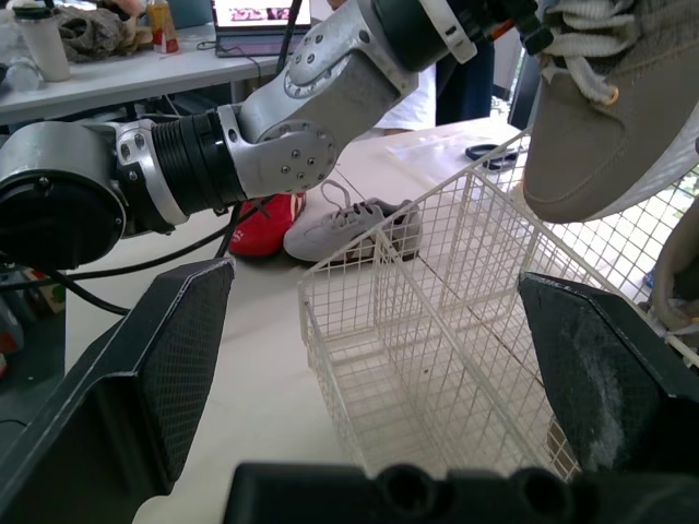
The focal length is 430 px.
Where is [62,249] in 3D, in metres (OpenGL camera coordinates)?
(-0.153, 0.007, -0.222)

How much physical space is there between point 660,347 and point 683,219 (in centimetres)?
13.3

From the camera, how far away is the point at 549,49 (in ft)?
0.664

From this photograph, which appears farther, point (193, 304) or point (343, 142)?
point (343, 142)

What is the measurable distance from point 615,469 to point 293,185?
228mm

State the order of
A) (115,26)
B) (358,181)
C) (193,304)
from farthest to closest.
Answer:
(115,26)
(358,181)
(193,304)

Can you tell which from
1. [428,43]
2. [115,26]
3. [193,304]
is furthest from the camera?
[115,26]

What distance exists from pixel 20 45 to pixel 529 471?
4.188 ft

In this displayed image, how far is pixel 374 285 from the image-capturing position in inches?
14.46

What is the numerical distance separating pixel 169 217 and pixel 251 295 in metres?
0.207

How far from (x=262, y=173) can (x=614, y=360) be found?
21.9 cm

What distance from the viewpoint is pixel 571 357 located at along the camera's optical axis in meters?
0.079

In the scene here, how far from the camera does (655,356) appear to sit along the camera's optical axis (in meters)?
0.063

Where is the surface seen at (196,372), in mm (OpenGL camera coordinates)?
(-28, -20, -77)

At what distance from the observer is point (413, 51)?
0.220m

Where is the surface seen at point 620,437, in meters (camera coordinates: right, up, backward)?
(0.041, -0.027, -0.065)

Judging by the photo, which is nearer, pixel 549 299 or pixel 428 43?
pixel 549 299

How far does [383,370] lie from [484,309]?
0.379ft

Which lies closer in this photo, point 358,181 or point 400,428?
point 400,428

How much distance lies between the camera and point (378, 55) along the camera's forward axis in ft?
0.717

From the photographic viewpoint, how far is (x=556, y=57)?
0.672 ft

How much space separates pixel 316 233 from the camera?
466 millimetres

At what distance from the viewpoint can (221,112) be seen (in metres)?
0.245
